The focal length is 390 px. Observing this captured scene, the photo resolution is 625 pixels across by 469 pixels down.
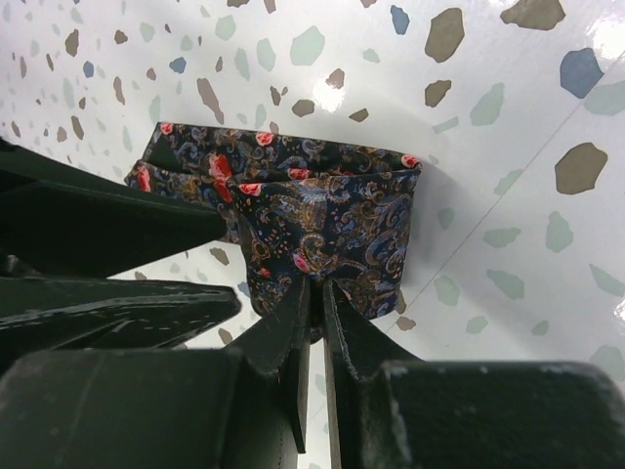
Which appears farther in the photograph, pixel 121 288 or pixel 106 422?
pixel 121 288

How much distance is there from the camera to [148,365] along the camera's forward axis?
0.033m

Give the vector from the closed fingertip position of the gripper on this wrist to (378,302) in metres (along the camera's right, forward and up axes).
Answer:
(0.026, 0.013, -0.008)

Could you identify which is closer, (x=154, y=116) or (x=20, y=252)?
(x=20, y=252)

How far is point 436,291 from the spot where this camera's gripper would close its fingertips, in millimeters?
65

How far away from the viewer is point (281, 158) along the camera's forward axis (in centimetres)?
20.4

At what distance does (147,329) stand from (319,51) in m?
0.142

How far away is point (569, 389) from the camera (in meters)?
0.032

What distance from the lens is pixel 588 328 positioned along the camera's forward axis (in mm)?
150

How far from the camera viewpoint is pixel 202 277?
286 millimetres

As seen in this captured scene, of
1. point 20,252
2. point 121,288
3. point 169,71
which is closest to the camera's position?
point 121,288

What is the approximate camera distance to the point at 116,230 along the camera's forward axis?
0.148m

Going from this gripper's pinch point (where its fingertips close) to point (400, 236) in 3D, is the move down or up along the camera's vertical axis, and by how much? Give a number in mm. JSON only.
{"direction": "up", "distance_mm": 19}

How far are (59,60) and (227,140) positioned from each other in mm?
205

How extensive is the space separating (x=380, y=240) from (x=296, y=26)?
0.373 ft

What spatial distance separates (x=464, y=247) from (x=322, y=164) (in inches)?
3.06

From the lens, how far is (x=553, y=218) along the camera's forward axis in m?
0.145

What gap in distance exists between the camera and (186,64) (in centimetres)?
23.1

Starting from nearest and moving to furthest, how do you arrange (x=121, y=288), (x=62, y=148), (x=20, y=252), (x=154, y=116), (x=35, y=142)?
(x=121, y=288), (x=20, y=252), (x=154, y=116), (x=62, y=148), (x=35, y=142)

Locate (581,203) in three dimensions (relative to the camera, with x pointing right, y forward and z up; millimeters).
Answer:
(95, 139, 13)

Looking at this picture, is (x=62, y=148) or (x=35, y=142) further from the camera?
(x=35, y=142)

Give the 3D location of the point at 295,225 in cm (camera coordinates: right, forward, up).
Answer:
(-0.9, 13.4, 0.5)

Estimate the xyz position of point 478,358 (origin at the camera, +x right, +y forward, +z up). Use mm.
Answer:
(14, 34, -10)

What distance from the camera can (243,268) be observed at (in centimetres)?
25.7

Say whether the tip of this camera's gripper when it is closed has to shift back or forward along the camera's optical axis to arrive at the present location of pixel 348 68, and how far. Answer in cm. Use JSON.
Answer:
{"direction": "forward", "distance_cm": 2.5}
